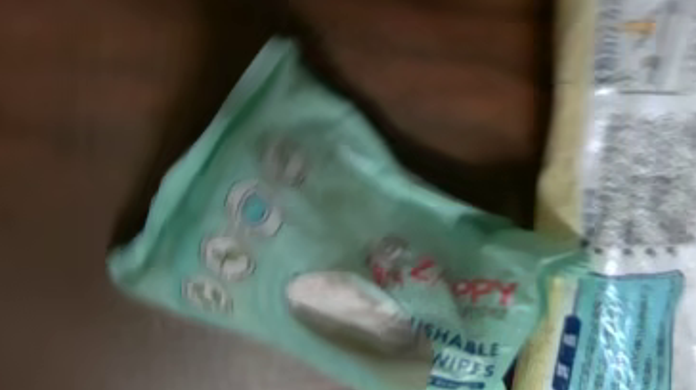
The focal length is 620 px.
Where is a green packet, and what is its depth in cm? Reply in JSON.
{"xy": [303, 247], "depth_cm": 15.6}
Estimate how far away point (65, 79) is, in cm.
15.5
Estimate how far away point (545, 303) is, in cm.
17.4
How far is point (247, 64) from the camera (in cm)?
16.4
